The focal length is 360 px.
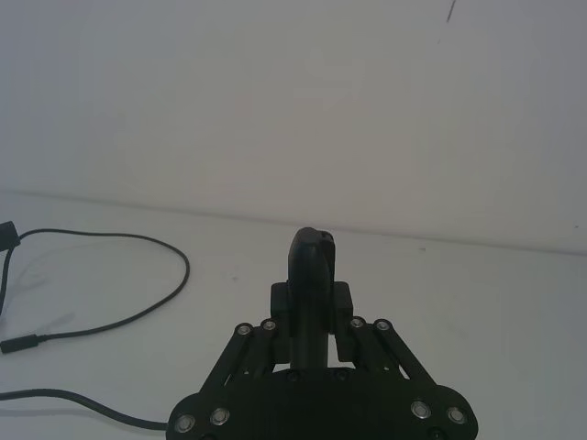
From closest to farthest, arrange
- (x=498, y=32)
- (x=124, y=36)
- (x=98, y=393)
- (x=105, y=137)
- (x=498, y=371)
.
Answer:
(x=98, y=393) → (x=498, y=371) → (x=498, y=32) → (x=124, y=36) → (x=105, y=137)

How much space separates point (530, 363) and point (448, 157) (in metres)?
0.304

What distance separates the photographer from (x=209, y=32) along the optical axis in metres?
0.491

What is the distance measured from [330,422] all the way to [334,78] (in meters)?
0.477

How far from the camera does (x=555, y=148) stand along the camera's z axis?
50.6cm

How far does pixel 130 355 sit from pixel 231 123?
0.360m

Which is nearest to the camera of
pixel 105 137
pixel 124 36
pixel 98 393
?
pixel 98 393

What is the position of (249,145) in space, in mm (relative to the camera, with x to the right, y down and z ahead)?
(-71, -117, 564)

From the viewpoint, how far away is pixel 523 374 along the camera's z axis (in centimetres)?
31.8

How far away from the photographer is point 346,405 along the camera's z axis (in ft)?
0.329

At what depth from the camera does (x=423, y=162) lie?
54.1 cm

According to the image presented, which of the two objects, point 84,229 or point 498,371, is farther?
point 84,229

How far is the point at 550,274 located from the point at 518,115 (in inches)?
8.58

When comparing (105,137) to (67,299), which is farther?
(105,137)

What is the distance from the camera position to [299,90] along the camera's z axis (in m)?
0.513

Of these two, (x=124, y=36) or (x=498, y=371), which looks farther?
(x=124, y=36)

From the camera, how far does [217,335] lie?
0.335 m

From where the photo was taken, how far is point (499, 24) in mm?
443

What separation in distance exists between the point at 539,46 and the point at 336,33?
25.6 centimetres

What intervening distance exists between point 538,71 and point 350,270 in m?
0.356

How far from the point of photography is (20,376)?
29.4cm

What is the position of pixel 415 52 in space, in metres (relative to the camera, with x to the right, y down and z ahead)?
(0.158, -0.220, 0.470)

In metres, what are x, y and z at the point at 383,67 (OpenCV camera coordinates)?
(0.119, -0.206, 0.483)
